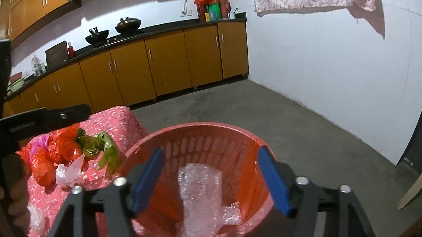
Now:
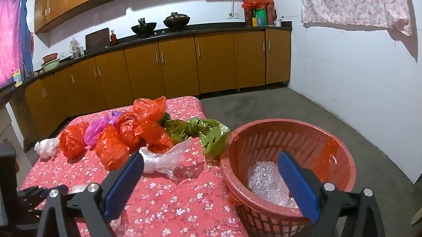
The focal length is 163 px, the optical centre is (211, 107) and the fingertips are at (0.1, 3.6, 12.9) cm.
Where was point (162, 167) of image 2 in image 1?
[69, 182]
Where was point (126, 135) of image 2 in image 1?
[51, 154]
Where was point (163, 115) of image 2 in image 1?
[77, 132]
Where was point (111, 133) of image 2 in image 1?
[40, 153]
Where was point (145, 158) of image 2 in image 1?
[57, 175]
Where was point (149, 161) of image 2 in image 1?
[59, 177]
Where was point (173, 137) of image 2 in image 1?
[84, 153]
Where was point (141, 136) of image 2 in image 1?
[61, 154]
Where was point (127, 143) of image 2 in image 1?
[52, 161]
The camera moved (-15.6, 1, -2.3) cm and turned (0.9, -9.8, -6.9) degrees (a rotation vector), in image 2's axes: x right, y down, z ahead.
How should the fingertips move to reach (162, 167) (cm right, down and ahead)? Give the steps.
Match in image 1: (69, 182)
Lens distortion: too large to triangulate
Depth by eye ≈ 24.5 cm
Right of the camera ≈ -8.1 cm
Down from the camera ≈ 9.9 cm
From the fingertips = (right, down, depth) − fingertips = (-8.1, 9.9, 24.5) − (0.1, 3.6, 12.9) = (-8.2, 6.3, 11.6) cm
If I closed now, would that point be between the fingertips? no
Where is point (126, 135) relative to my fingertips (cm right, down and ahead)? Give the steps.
Match in image 1: (51, 154)
Lens distortion: too large to triangulate
Depth by eye ≈ 30.1 cm
Right of the camera ≈ -17.6 cm
Down from the camera ≈ 5.8 cm
From the fingertips = (right, down, depth) − fingertips = (-17.6, 5.8, 30.1) − (0.1, 3.6, 12.9) = (-17.7, 2.2, 17.2) cm
If I closed now, would that point be between the fingertips? no
